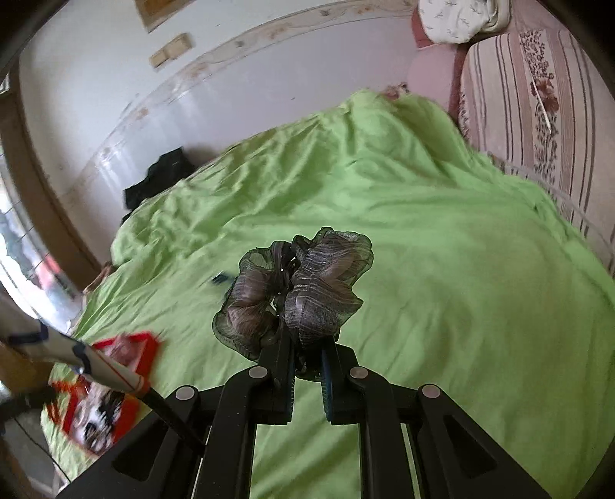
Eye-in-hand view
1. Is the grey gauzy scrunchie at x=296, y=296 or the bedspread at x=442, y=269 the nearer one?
the grey gauzy scrunchie
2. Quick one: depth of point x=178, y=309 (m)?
0.405 metres
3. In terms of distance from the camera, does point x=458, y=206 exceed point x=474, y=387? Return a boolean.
true
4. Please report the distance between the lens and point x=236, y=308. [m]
0.109 metres
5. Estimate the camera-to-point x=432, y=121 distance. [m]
0.385 metres
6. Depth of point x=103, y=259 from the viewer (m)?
1.083 metres
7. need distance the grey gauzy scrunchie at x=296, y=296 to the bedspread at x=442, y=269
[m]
0.231 metres
